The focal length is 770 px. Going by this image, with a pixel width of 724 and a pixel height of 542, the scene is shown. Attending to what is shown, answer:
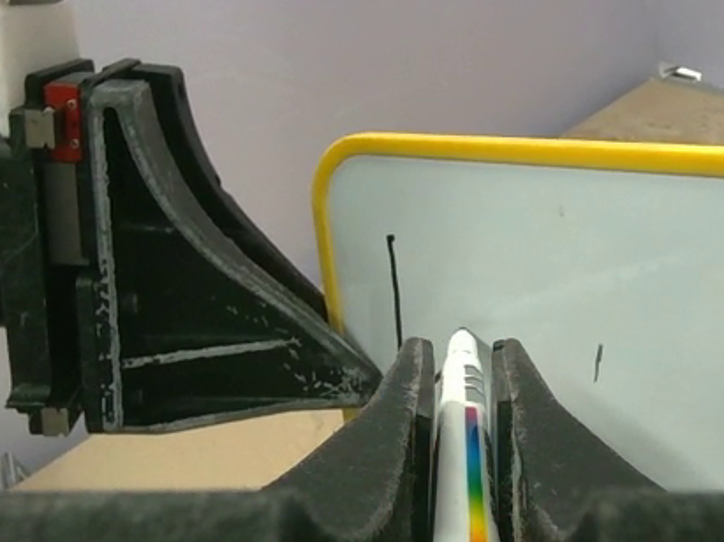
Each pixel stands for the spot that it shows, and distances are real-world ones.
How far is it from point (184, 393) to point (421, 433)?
0.152 meters

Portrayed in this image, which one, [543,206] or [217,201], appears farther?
[217,201]

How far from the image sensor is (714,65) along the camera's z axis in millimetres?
732

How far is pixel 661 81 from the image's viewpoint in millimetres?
764

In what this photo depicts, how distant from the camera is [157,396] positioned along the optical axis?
9.33 inches

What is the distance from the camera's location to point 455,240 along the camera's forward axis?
21.5cm

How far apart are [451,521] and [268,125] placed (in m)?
0.577

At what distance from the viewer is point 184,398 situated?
24.0cm

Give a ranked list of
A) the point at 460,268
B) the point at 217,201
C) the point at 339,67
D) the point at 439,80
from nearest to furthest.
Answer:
the point at 460,268, the point at 217,201, the point at 339,67, the point at 439,80

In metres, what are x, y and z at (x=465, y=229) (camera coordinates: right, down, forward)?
(0.029, -0.011, 0.211)

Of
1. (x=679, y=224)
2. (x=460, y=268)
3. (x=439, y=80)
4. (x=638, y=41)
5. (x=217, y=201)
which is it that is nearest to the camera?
(x=679, y=224)

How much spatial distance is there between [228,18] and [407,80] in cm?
16.4

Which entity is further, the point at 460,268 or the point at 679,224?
the point at 460,268

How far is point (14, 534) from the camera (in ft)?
0.122

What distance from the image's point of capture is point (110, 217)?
21.1cm

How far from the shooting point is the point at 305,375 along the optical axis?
0.799 feet

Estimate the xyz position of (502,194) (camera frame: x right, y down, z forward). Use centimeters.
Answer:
(3.7, -2.0, 19.9)

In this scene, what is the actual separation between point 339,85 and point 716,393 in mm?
531

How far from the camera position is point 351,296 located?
25.3cm

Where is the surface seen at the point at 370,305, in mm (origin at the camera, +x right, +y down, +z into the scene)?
(4, 11, 248)

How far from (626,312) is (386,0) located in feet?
1.724

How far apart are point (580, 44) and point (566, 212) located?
0.625 metres
